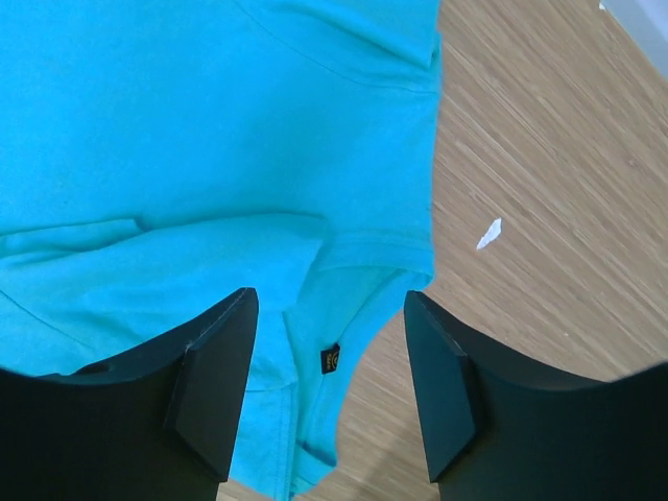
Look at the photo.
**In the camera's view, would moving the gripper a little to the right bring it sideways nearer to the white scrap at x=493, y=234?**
Yes.

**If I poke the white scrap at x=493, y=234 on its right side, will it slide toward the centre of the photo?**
Yes.

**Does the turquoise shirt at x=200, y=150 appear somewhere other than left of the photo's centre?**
No.

